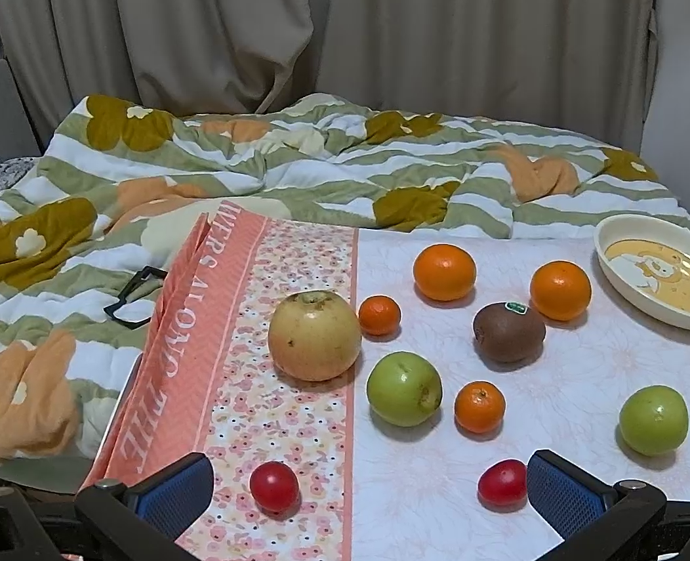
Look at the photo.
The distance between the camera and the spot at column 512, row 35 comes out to 137.8 cm.
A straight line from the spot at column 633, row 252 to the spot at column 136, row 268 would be 78.6 cm long.
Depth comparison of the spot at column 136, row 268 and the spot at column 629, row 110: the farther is the spot at column 629, row 110.
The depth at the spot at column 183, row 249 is 49.7 cm.
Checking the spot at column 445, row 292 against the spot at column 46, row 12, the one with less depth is the spot at column 445, row 292.
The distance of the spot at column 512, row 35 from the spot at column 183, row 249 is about 135.7 cm.
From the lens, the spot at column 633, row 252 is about 51.4 cm away.
